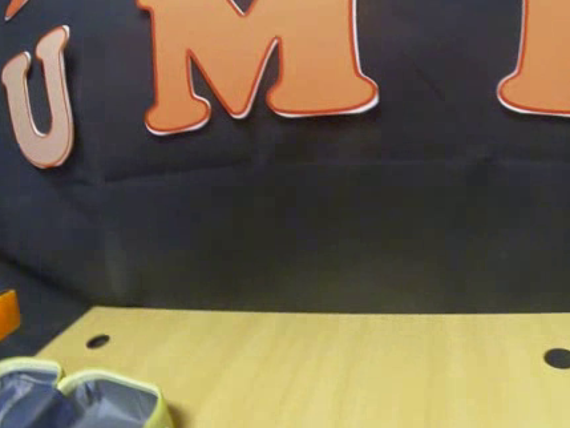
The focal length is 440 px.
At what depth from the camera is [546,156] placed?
510 mm

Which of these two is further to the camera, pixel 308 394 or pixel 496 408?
pixel 308 394

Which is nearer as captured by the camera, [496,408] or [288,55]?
[496,408]

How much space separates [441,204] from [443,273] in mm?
136

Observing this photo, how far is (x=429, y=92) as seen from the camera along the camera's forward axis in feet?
1.74

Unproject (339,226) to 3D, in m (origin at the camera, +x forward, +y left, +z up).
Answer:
(0.662, -0.084, -0.022)

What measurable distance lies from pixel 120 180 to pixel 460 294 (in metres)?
0.64

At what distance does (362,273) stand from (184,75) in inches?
18.25

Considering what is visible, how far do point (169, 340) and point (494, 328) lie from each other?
58.6cm

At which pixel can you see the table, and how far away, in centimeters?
[397, 390], 51.1 centimeters

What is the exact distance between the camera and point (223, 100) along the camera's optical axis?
0.62m

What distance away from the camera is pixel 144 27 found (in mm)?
611

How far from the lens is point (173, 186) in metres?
0.72

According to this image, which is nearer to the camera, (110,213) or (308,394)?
(308,394)

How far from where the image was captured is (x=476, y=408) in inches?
17.23

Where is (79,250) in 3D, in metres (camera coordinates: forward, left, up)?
(0.868, 0.462, -0.062)

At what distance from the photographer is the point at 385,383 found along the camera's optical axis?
530 millimetres

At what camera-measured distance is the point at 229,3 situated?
553 mm
